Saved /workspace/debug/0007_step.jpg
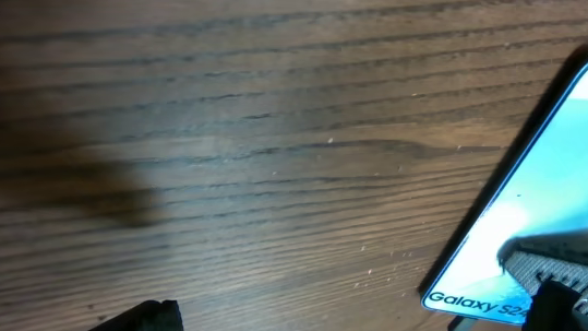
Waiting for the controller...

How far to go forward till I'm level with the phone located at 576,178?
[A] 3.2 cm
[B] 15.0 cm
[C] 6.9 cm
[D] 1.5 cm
C
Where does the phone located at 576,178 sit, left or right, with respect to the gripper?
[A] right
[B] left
A
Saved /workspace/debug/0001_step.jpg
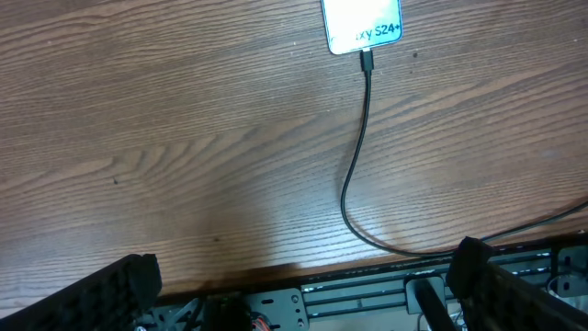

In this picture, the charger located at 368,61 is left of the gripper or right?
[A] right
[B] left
A
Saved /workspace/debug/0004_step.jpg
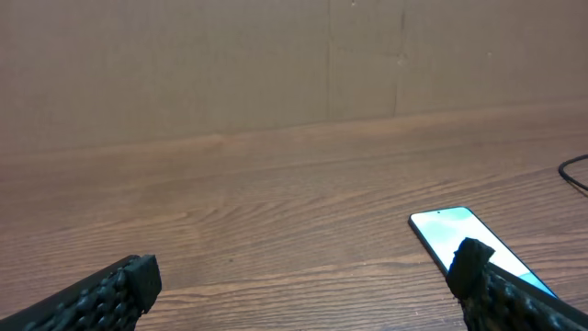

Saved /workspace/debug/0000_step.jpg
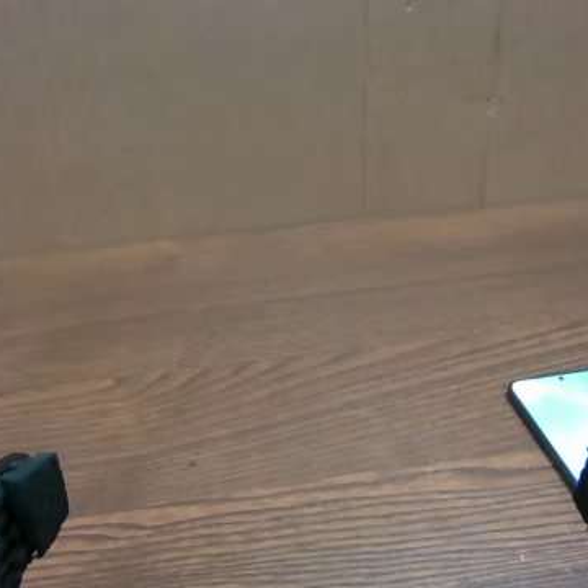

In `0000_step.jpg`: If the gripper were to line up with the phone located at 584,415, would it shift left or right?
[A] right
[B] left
A
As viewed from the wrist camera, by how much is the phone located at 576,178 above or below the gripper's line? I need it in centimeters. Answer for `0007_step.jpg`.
up 1.2 cm
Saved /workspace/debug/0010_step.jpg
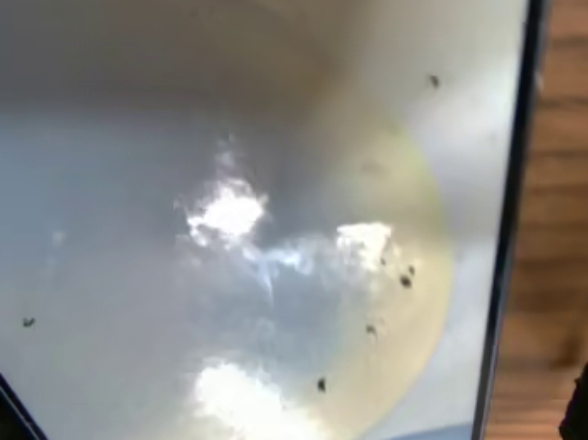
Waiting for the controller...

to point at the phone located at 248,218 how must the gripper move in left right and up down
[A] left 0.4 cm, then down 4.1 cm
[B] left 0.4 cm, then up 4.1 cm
B
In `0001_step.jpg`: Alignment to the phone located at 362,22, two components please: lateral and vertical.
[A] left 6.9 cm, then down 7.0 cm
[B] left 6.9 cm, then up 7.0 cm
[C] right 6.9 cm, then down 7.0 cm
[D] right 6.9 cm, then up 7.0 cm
D
